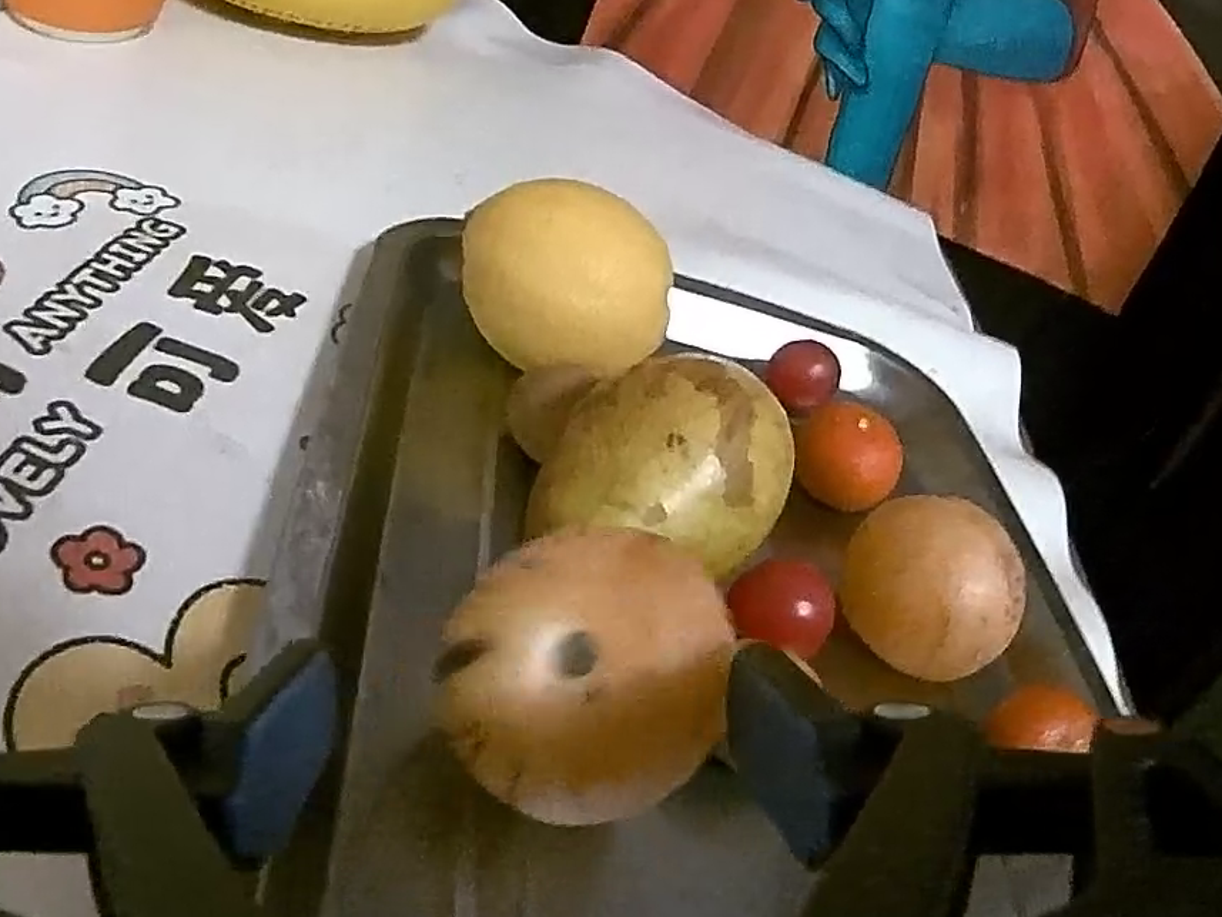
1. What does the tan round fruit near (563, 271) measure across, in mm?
approx. 59 mm
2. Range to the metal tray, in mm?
approx. 250 mm
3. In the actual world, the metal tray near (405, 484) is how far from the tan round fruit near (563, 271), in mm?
approx. 75 mm
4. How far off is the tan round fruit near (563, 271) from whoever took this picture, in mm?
approx. 284 mm
